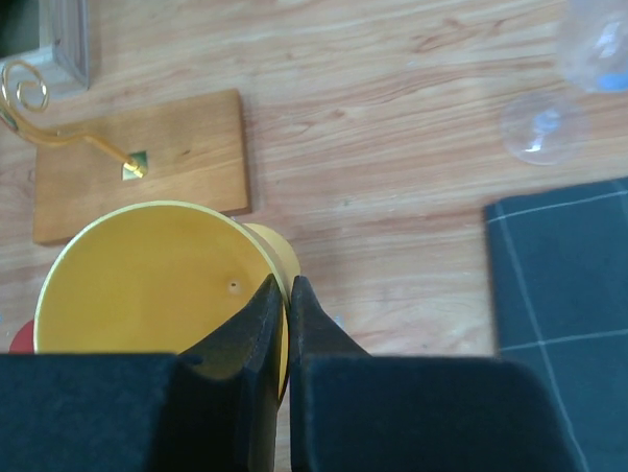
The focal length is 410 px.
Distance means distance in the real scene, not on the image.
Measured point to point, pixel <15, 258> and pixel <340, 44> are 39 centimetres apart.
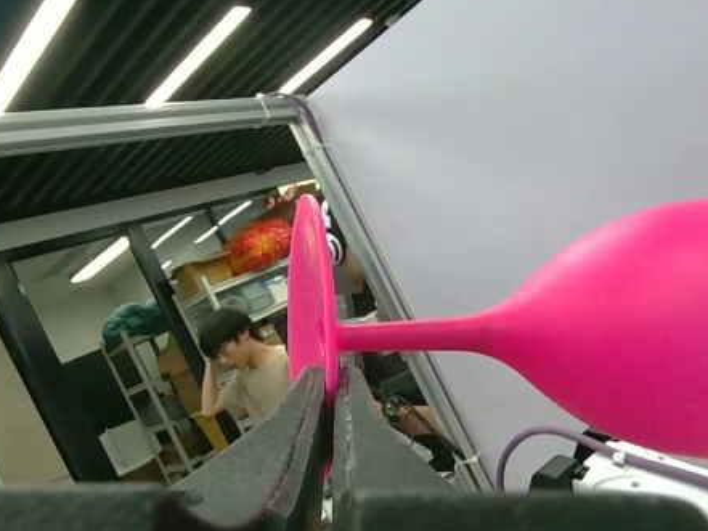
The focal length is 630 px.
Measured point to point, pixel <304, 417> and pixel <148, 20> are 291 centimetres apart.
